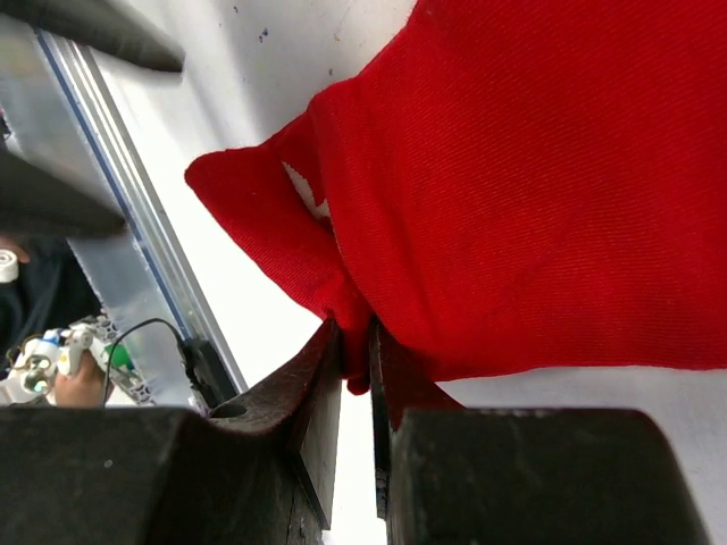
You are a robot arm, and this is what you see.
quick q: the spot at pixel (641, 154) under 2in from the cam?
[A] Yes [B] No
B
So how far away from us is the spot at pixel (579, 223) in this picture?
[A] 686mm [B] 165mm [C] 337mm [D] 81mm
D
